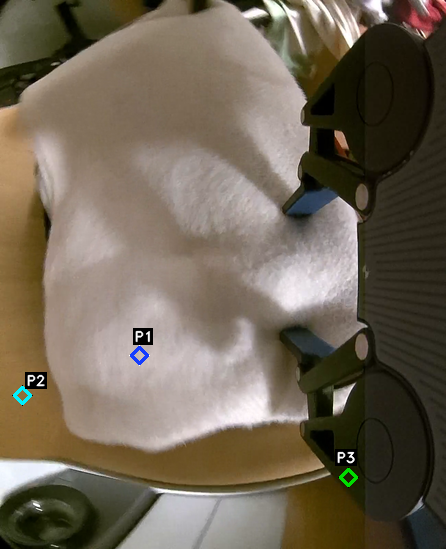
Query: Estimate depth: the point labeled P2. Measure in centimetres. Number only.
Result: 16.6
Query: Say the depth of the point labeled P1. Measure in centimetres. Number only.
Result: 11.8
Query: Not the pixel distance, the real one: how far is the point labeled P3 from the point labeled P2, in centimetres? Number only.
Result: 26.6
